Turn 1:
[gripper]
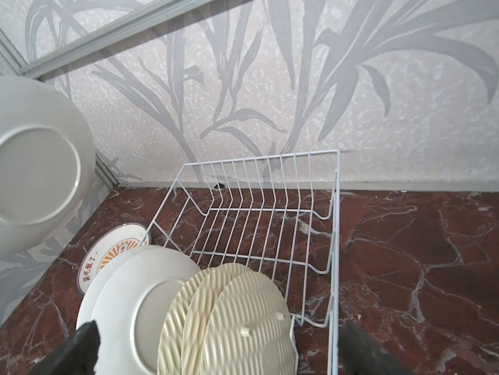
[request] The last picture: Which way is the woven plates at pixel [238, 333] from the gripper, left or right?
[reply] I'd say right.
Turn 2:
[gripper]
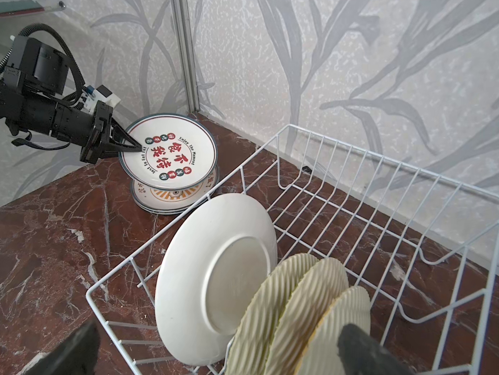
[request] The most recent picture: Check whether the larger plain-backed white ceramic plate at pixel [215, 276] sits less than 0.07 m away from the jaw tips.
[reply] No.
